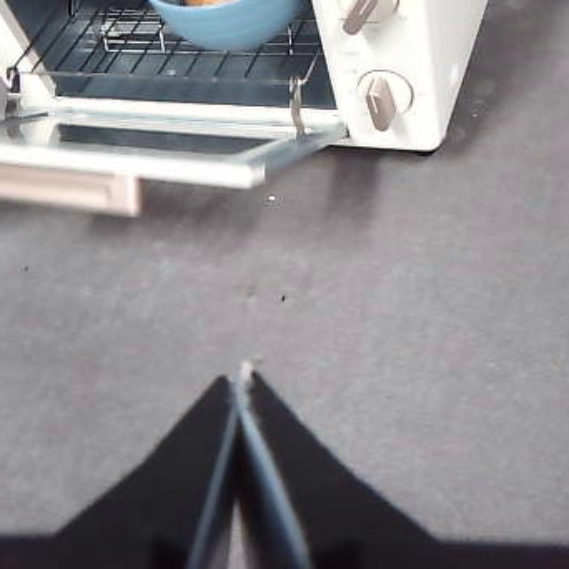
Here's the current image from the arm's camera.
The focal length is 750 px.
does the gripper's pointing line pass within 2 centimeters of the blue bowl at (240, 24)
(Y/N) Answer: N
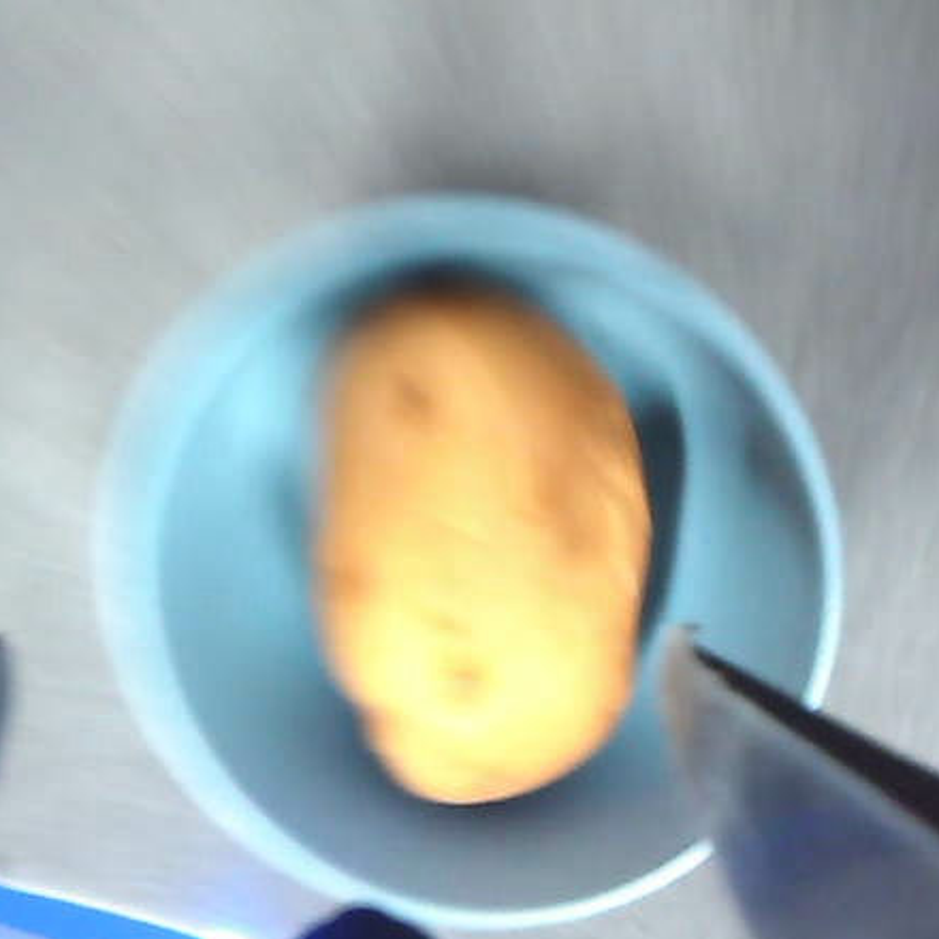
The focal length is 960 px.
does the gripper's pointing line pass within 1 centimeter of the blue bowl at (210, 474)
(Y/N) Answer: N
